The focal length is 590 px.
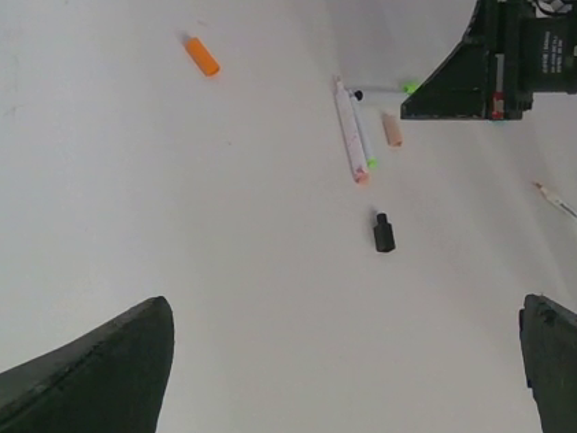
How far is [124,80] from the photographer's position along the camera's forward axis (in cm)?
44.0

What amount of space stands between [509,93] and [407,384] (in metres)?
0.238

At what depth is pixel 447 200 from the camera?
0.576 meters

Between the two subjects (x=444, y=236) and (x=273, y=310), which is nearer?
(x=273, y=310)

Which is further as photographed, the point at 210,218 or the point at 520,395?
the point at 520,395

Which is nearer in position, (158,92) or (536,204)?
(158,92)

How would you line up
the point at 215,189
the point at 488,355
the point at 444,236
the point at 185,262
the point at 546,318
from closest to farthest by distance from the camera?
the point at 546,318
the point at 185,262
the point at 215,189
the point at 488,355
the point at 444,236

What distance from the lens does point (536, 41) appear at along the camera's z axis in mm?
418

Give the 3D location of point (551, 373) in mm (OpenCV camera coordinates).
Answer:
(55, 33, 118)

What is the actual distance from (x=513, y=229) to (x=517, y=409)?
0.196 metres

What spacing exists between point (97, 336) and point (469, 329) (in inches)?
17.96

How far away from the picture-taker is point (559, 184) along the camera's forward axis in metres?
0.708

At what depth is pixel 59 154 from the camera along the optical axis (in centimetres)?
39.1

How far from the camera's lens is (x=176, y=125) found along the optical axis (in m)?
0.446

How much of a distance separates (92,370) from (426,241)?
460 mm

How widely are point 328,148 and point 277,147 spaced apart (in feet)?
0.175

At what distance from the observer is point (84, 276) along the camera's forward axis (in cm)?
36.7

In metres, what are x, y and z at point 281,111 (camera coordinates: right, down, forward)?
(-0.004, -0.089, 0.508)

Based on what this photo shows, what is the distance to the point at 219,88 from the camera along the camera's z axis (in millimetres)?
483

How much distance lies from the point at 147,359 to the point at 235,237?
0.983ft

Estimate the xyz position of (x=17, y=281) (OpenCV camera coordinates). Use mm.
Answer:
(-151, 37, 347)

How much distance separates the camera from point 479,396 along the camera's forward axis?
19.35 inches

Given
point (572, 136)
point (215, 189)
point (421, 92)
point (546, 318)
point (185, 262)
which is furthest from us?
point (572, 136)
